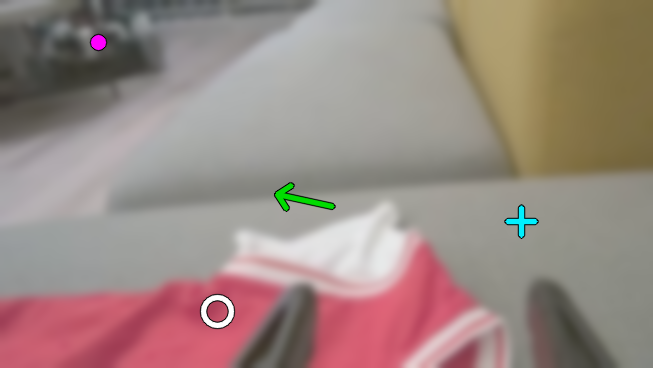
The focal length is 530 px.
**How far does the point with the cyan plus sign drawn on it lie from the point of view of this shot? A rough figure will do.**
About 0.41m from the camera.

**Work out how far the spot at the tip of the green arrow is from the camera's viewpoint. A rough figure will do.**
Maybe 0.71m.

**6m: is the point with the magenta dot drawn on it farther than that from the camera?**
Nope.

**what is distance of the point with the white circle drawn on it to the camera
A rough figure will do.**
About 0.34m.

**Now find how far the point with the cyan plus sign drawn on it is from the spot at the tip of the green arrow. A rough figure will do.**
approx 0.37m

